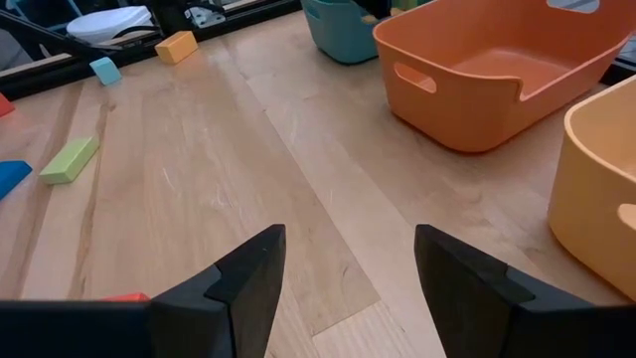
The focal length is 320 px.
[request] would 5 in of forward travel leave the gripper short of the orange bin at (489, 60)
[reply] Yep.
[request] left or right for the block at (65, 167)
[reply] It's left for the block at (65, 167).
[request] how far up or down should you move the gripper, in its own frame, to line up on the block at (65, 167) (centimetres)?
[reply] For the arm to point straight at the block at (65, 167), its up/down shift in gripper coordinates is 4.7 cm down.
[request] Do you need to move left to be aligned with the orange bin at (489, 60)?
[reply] Nope.
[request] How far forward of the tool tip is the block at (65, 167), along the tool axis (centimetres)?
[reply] Estimated 21.8 cm.
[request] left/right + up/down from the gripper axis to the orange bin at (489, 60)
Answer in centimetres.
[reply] Shift 18.3 cm to the right and 5.7 cm up.
